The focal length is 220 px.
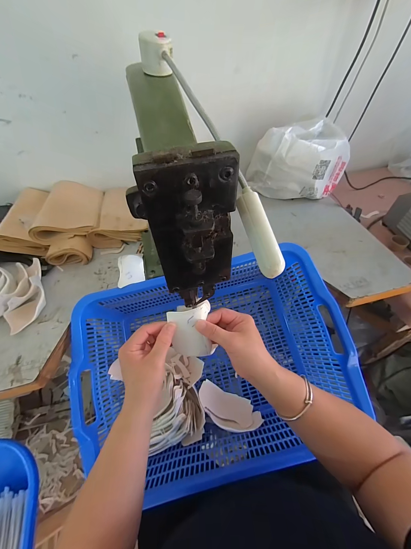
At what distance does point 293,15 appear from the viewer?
517 mm

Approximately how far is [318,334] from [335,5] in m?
0.784

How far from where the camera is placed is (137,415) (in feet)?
0.924

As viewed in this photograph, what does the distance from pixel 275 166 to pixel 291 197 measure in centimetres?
12.3

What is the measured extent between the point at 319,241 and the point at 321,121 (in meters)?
0.331

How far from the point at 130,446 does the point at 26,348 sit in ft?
1.017

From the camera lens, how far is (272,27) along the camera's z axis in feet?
1.711

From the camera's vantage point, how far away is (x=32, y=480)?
0.407m

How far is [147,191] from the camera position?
15.6 centimetres

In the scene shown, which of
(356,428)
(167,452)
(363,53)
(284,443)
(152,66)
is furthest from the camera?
(363,53)

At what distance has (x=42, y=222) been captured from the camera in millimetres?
549

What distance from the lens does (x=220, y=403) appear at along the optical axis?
52.2 cm

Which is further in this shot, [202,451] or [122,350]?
[202,451]

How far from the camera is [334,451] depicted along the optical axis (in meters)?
0.285

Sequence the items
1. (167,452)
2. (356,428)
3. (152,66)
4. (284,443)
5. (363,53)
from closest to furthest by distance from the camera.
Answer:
(152,66) < (356,428) < (284,443) < (167,452) < (363,53)

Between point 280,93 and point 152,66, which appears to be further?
point 280,93

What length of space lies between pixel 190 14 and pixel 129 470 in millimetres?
885

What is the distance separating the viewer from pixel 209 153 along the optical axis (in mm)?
155

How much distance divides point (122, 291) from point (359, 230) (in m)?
0.628

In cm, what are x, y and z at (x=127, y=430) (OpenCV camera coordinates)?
(-10.0, 20.0, 28.2)

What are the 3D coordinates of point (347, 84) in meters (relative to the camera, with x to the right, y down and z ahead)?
(0.395, -0.526, 0.609)

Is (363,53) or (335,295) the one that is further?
(363,53)

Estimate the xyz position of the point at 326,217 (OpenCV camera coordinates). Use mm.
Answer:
(358, -169, 648)
